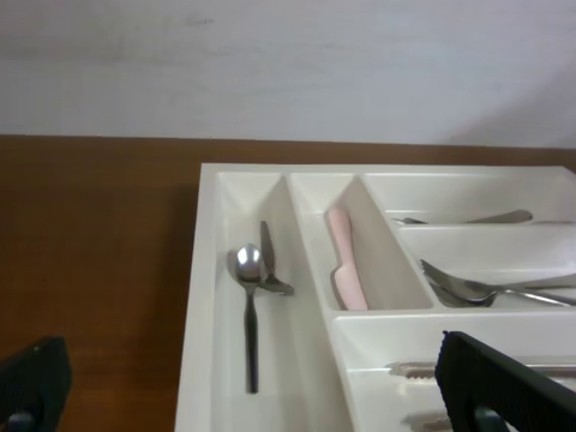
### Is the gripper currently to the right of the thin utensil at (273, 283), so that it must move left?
No.

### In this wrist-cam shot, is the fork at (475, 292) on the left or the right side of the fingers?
Right.

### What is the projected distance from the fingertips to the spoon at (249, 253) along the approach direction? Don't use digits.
Twenty-two centimetres.

